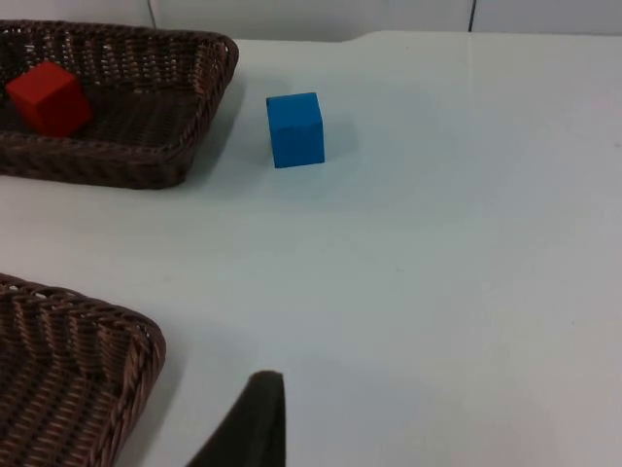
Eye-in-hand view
The estimated depth of the red cube seen at (48, 97) from the camera is 22.1in.
The distance between the lens and the blue cube seen at (296, 129) is 21.6in.
As the crow flies, the red cube seen at (48, 97) to the blue cube seen at (296, 129) is 9.3in.
